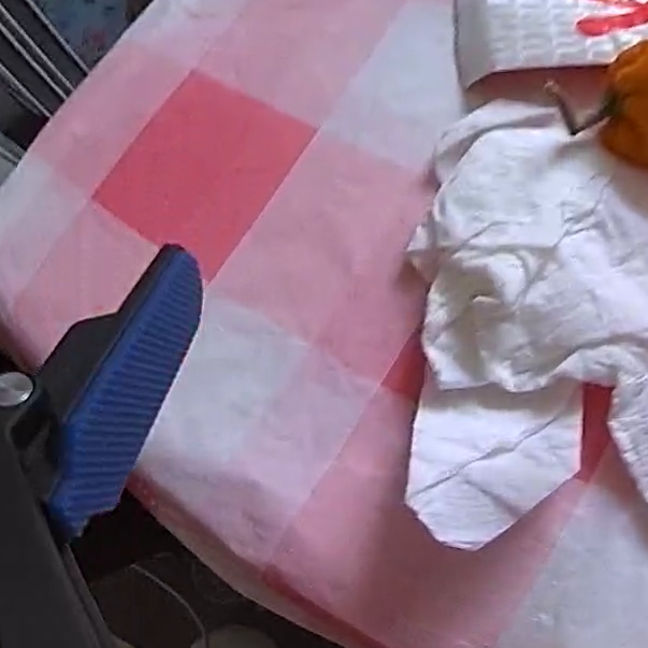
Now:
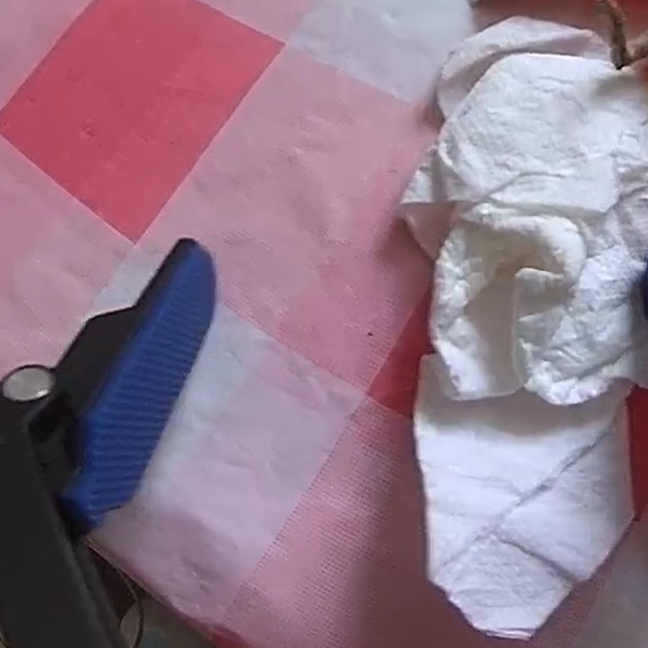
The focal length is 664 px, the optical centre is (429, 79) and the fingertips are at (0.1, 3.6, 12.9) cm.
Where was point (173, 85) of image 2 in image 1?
[234, 162]
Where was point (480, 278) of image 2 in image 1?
[459, 303]
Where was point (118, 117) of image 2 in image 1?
[192, 188]
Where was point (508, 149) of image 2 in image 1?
[481, 206]
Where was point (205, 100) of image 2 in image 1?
[259, 173]
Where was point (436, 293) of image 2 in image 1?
[426, 315]
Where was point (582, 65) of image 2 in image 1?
[545, 135]
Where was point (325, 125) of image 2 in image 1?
[349, 188]
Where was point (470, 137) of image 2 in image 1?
[454, 198]
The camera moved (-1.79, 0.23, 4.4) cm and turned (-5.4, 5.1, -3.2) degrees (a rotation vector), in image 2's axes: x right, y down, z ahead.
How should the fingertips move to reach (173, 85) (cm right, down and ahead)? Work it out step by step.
Same point in image 1: (234, 162)
Lens distortion: too large to triangulate
Depth by eye ≈ 14.5 cm
Right of the camera ≈ -5.9 cm
Down from the camera ≈ 0.1 cm
From the fingertips = (right, down, depth) - fingertips = (-5.9, 0.1, 14.5) - (0.1, 3.6, 12.9) = (-6.0, -3.5, 1.6) cm
If I closed now, would that point be between the fingertips? no
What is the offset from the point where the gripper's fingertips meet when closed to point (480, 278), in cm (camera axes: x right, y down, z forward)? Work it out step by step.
Same point in image 1: (459, 303)
Lens distortion: small
Corrected for the turn = (459, 303) rotated by (5.4, -5.1, 3.2) degrees = (389, 235)
Parallax in x = 389 - 480 = -91 px
Pixels from centre = 389 - 429 = -40 px
Depth = (focal length · move right - pixels from centre · move ahead) / parallax = (664 · (-1.79) - (-40) · 4.4) / (-91) = (-1188.56 - (-176)) / (-91) = -1012.56 / (-91) = 11.1 cm
Right of the camera = (x - centre x) · depth / focal length = (480 - 429) · 11.1 / 664 = 0.9 cm
Down from the camera = (y - centre y) · depth / focal length = (278 - 79) · 11.1 / 664 = 3.3 cm
From the fingertips = (right, down, depth) - fingertips = (0.9, 3.3, 11.1) - (0.1, 3.6, 12.9) = (0.8, -0.3, -1.8) cm
If I closed now, would that point be between the fingertips? yes
